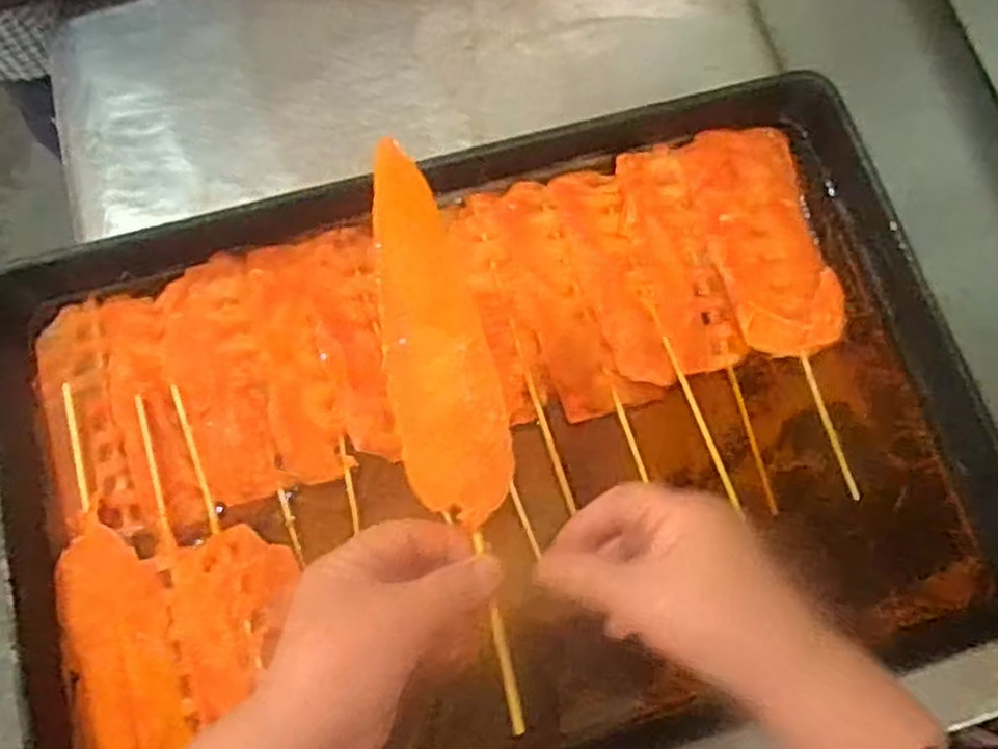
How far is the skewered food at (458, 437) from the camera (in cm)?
37.7
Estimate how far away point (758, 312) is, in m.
0.536
